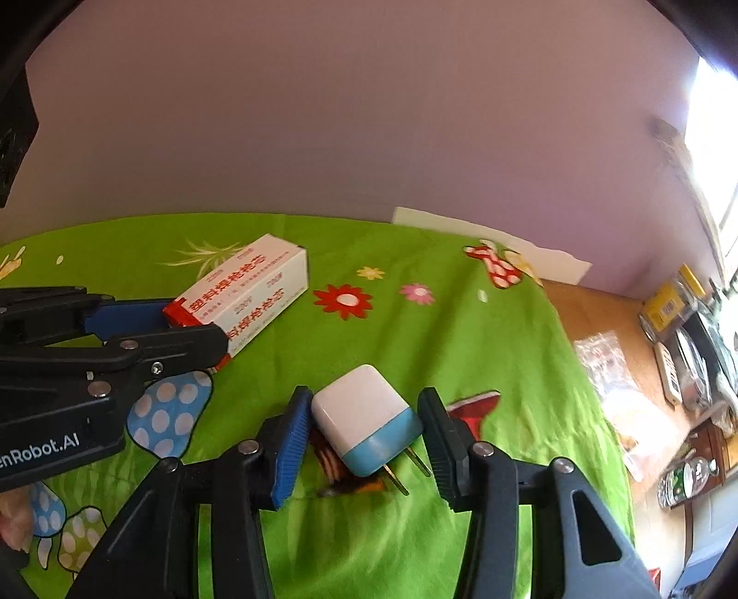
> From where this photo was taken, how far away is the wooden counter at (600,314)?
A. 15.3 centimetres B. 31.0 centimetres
B
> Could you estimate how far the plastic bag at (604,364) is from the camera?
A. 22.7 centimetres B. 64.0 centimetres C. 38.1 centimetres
A
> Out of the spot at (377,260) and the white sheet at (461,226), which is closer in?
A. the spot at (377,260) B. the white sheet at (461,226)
A
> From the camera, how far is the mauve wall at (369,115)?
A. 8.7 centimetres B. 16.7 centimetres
B
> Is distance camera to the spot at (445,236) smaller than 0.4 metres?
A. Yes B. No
A
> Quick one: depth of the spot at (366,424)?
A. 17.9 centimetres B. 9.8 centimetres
B
